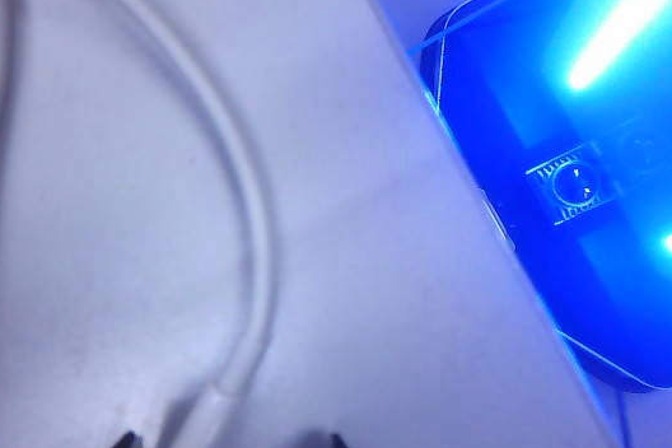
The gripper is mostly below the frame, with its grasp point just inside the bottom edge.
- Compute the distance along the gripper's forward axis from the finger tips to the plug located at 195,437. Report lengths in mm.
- Roughly 9mm.
